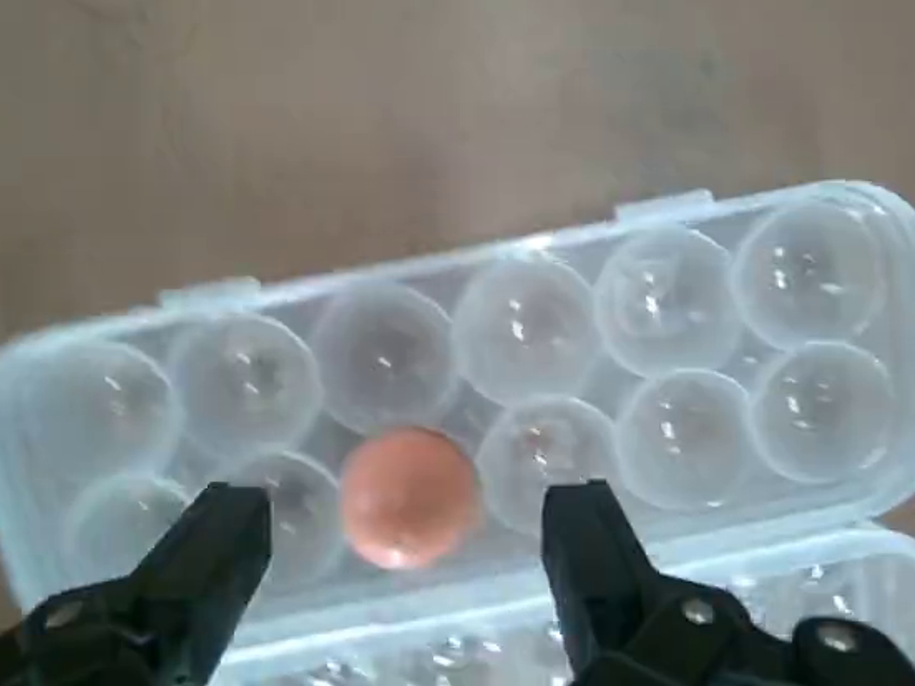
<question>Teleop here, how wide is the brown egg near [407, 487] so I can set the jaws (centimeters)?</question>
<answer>4.5 cm</answer>
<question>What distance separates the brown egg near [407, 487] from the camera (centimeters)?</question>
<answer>19.6 cm</answer>
